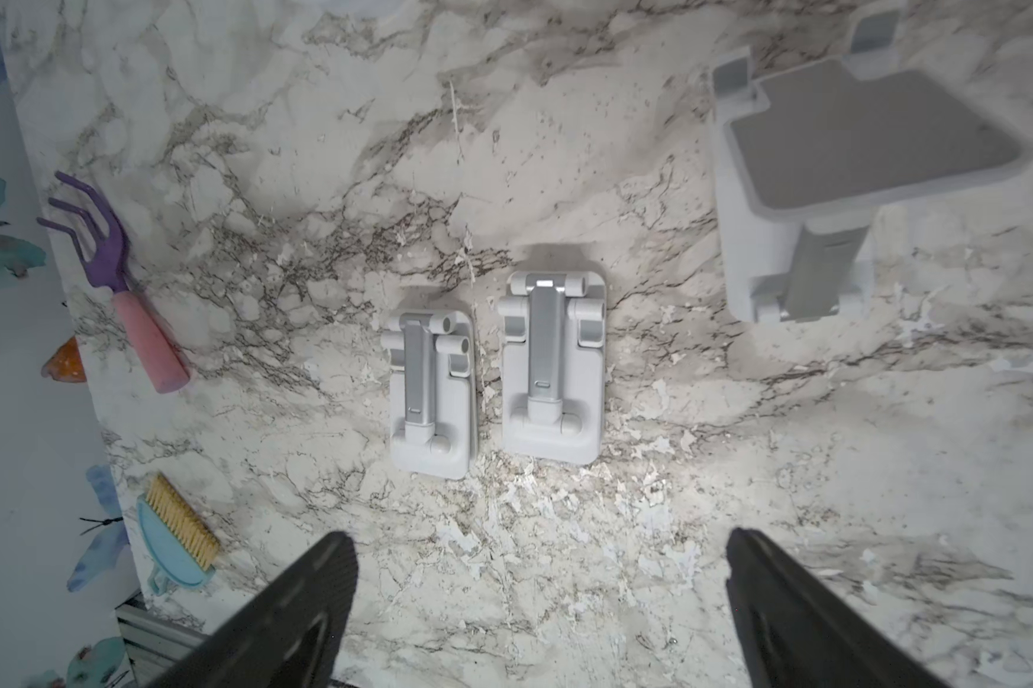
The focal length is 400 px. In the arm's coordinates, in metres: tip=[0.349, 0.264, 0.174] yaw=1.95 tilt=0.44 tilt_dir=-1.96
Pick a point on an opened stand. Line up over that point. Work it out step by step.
Opened stand: pixel (871, 133)
Spot straight below the gripper: (619, 373)
Gap right in the image ≈ 0.085 m
Gap up in the image ≈ 0.103 m
Image right, in the arm's axes = (cos(yaw), sin(yaw)) = (cos(1.95), sin(1.95)) = (-0.370, 0.929)
Image up, in the arm's axes = (-sin(yaw), cos(yaw)) = (-0.929, -0.370)
Move = gap right · image right + gap up · image up = 0.085 · (-0.370, 0.929) + 0.103 · (-0.929, -0.370) = (-0.127, 0.041) m
Target = tip + move = (0.349, 0.264) + (-0.127, 0.041) = (0.222, 0.305) m
Length of the move = √((-0.127)² + 0.041²) = 0.133 m
Already lined up (within 0.02 m)? 0.133 ≥ 0.02, so no
